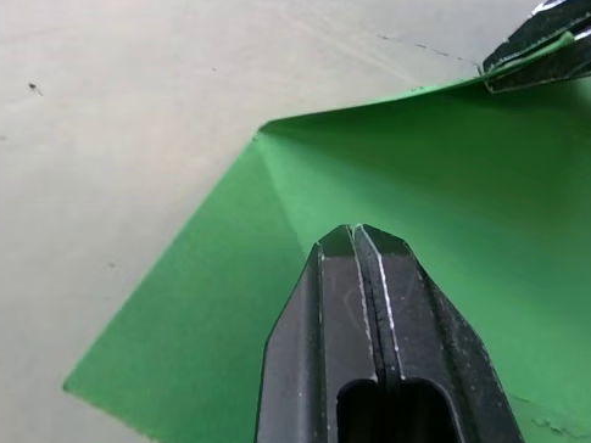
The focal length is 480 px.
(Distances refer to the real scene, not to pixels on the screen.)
Estimate the distance that separates the point at (258, 45) and the point at (178, 190). No need to be exact. Answer in a sentence. Answer: The vector from the point at (258, 45) to the point at (178, 190) has a length of 54 mm.
Along the viewing direction, how far away is the point at (215, 141)? No need to be exact. Answer in a sentence. Answer: The distance from the camera to the point at (215, 141) is 119 mm.
How far is the point at (5, 239) from me, looking through this camera? No need to be exact. Answer in a sentence. Answer: The point at (5, 239) has a depth from the camera of 104 mm.
Determine the distance from the point at (215, 141) to the point at (5, 239). No need to be exact. Answer in a sentence. Answer: The point at (215, 141) and the point at (5, 239) are 50 mm apart.
